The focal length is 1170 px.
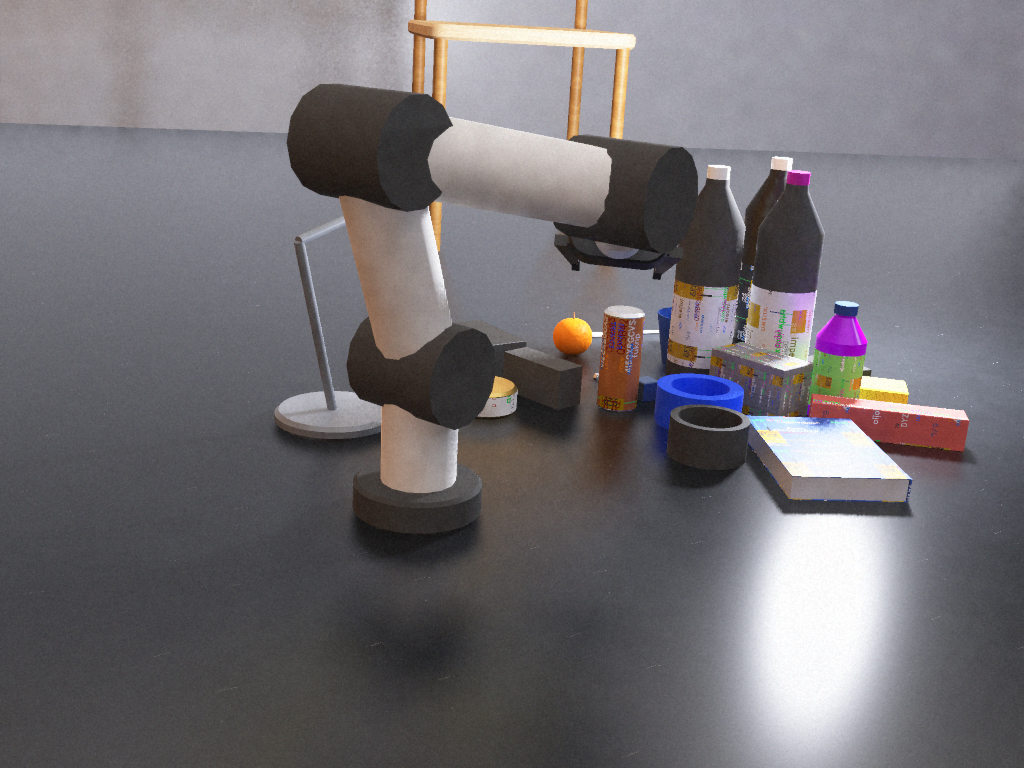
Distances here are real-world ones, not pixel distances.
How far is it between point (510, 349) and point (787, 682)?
2.639 feet

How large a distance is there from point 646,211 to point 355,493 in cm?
40.1

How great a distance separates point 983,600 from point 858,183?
3.10 m

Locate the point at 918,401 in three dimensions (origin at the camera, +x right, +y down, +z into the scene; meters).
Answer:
(0.576, 0.025, 1.664)

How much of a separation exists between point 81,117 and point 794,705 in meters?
4.03

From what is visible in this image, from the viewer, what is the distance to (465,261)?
7.878 feet

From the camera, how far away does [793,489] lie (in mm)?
1291

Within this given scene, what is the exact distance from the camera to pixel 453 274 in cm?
227.9

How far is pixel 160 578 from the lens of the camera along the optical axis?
1.04 m

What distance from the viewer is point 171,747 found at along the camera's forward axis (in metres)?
0.81

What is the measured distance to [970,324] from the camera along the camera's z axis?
2125mm

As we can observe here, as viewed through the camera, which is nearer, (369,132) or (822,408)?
(369,132)

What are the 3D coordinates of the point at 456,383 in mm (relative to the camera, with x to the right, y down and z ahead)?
(-53, 0, 1126)

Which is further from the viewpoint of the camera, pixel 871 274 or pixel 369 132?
pixel 871 274

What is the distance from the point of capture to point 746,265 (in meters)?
1.75

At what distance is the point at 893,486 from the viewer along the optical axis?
129.8cm

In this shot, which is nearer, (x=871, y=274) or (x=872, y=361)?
(x=872, y=361)
